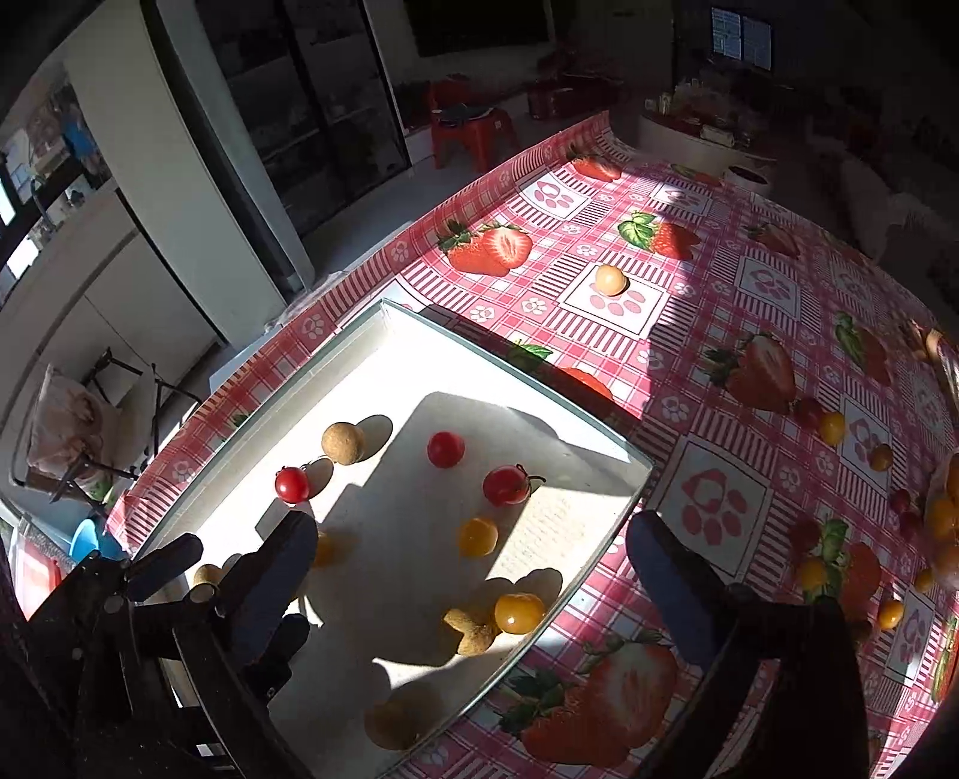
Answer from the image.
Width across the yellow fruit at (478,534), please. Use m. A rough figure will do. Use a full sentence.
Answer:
The width across the yellow fruit at (478,534) works out to 0.02 m.
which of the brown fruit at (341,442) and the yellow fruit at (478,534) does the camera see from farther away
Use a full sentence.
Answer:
Seen from the camera, of the brown fruit at (341,442) and the yellow fruit at (478,534) the further one is the brown fruit.
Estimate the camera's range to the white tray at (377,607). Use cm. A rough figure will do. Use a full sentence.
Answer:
Looking through the camera, the white tray at (377,607) is about 17 cm away.
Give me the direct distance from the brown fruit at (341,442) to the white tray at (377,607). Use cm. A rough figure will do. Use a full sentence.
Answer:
The distance separating the brown fruit at (341,442) and the white tray at (377,607) is roughly 9 cm.
